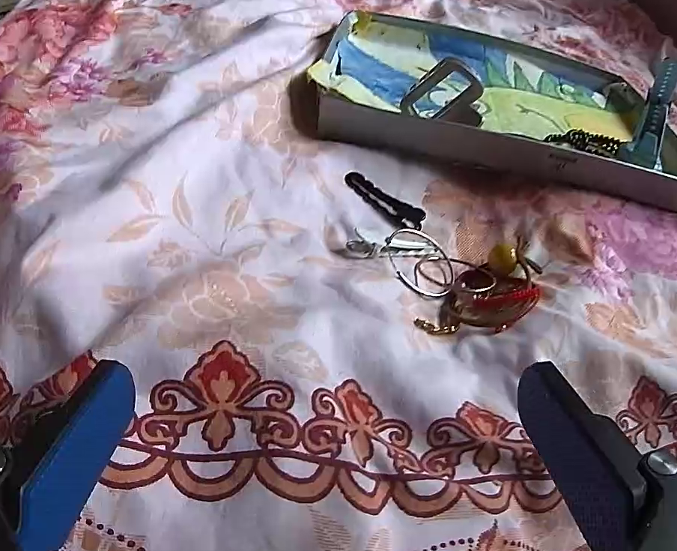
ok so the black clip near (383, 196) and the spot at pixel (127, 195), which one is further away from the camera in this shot It would be the black clip near (383, 196).
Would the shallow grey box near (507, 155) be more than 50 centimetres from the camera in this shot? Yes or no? no
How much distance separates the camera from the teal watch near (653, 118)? The camera is 30.5 centimetres from the teal watch near (653, 118).
